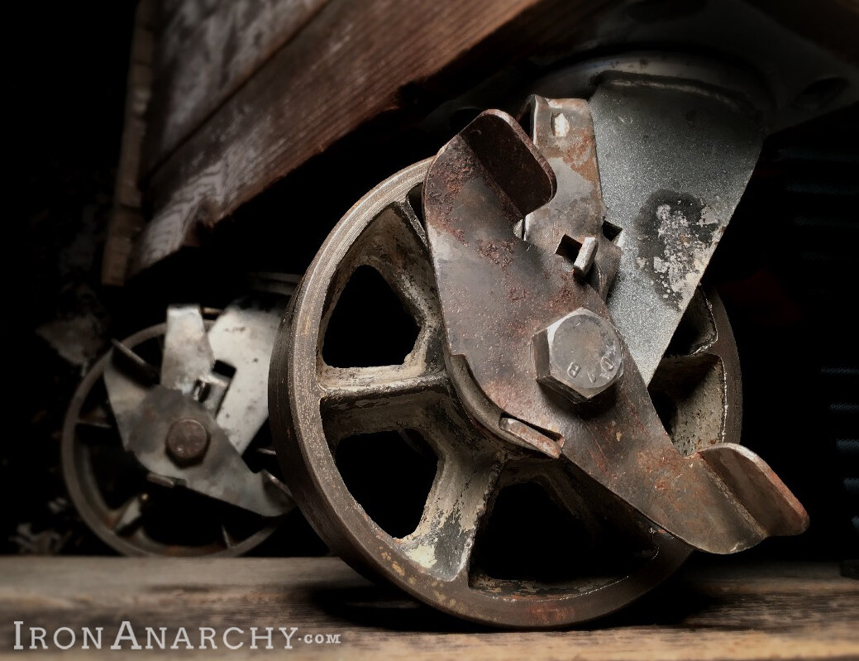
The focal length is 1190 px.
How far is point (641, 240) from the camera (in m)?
0.385
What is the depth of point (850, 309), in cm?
47.3
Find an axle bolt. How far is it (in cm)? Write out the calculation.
Pixel: (578, 355)
Edges: (533, 352), (622, 358)
Size in the image = sqrt((622 - 533)**2 + (358 - 352)**2) = 89 px
True size ~ 2.6 cm
Distance = focal length * true size / size in the image = 1190 * 2.6 / 89 = 34.8 cm
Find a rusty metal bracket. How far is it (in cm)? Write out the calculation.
Pixel: (541, 296)
Edges: (431, 166), (729, 551)
Size in the image = sqrt((729 - 431)**2 + (551 - 166)**2) = 487 px
True size ~ 14.3 cm
Distance = focal length * true size / size in the image = 1190 * 14.3 / 487 = 34.9 cm
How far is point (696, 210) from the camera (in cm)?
39.3
